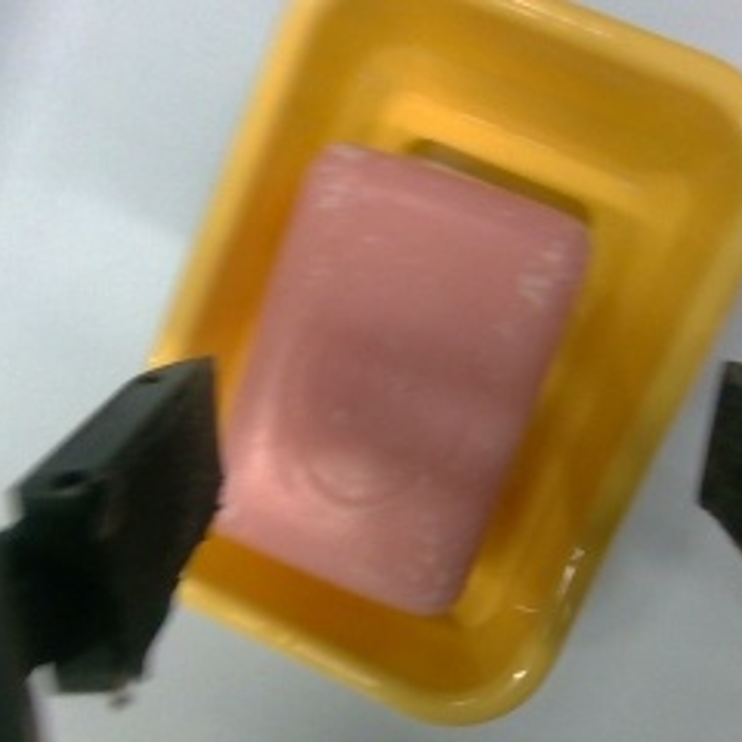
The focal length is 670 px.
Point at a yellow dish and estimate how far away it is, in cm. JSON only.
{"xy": [517, 88], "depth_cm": 13.0}
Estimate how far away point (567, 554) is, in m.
0.12
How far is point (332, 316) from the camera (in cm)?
11.8
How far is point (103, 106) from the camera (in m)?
0.16
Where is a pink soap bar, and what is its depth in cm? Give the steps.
Position in the image: (431, 264)
Opposite edges: (314, 573), (463, 176)
Span in pixels = sqrt((463 - 314)^2 + (573 - 176)^2) = 424 px
Physical span: about 7.6 cm
Depth = focal length * physical span / span in pixels = 670 * 7.6 / 424 = 12.0 cm
